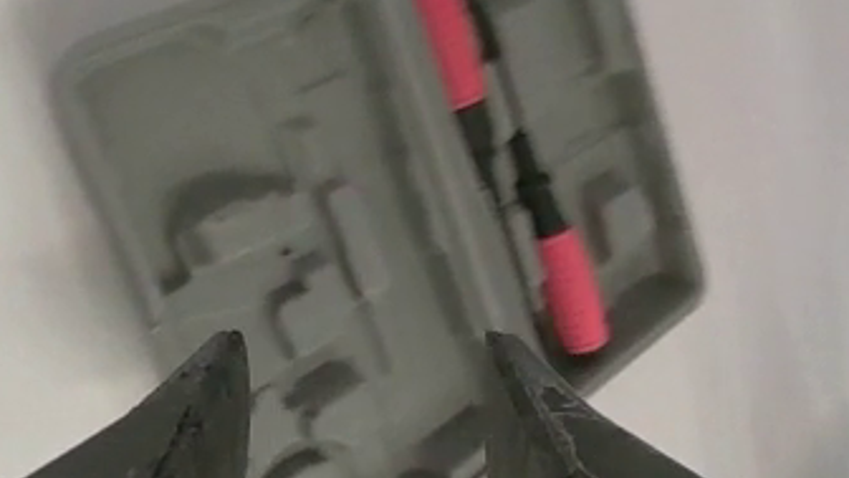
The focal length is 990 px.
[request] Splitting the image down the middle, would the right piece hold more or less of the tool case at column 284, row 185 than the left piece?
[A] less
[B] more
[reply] A
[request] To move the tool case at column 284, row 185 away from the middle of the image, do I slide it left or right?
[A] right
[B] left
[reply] B
